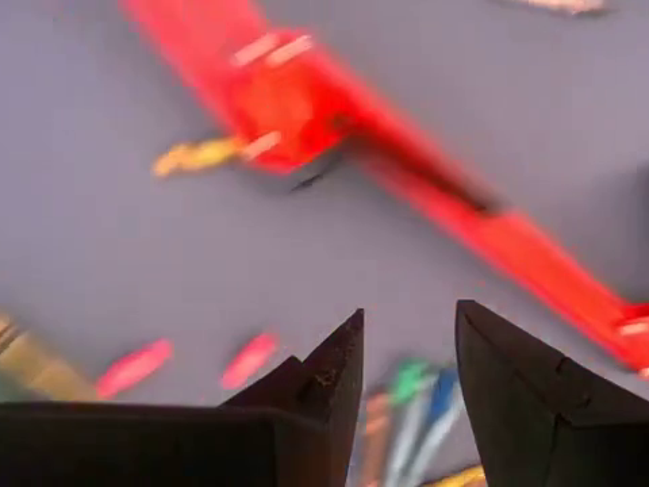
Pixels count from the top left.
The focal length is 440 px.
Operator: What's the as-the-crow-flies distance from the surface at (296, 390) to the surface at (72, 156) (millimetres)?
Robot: 188
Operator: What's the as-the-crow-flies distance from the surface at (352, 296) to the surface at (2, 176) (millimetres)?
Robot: 166
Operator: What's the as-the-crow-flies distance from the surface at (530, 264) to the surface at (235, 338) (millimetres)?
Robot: 147
